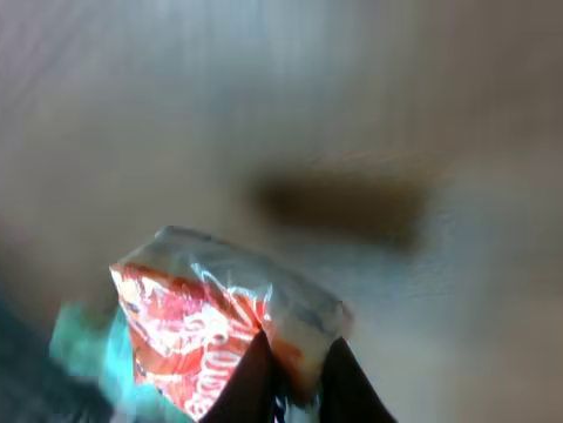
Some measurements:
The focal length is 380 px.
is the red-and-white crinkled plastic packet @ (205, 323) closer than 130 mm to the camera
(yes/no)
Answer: Yes.
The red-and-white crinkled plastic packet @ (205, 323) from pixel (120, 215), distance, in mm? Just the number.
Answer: 106
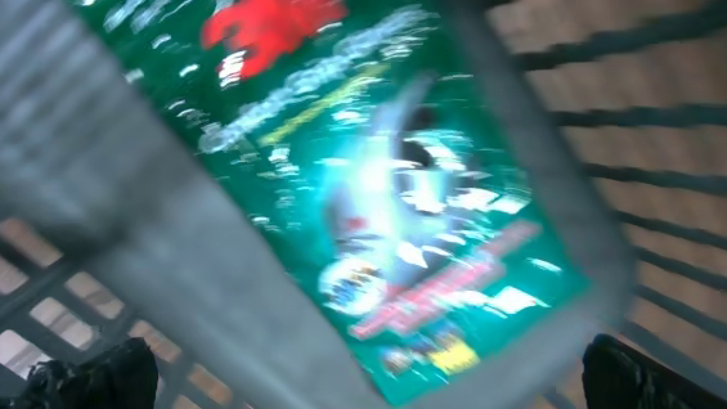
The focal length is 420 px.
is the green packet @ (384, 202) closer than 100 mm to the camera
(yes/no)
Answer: No.
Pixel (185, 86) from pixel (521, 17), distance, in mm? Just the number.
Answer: 154
